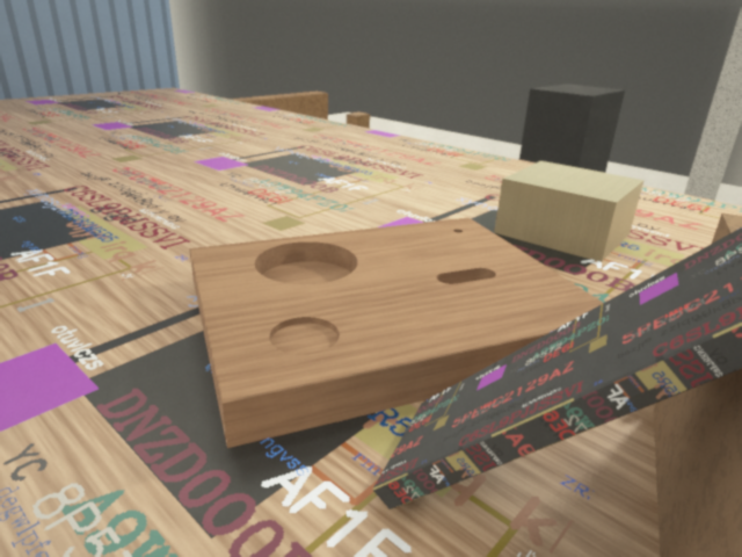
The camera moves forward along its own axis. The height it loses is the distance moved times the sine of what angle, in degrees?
26
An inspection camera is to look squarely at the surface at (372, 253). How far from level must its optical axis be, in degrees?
90
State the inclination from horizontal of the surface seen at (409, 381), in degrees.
90
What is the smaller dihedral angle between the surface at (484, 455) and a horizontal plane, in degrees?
90
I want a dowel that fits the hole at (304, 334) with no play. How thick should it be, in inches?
1
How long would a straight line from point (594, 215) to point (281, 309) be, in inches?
8
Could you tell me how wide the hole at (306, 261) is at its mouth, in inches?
2
